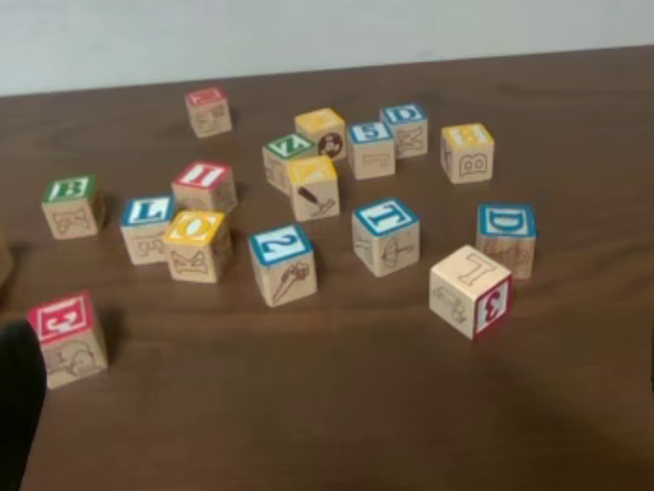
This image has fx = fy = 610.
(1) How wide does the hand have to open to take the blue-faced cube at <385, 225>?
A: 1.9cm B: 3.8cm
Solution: B
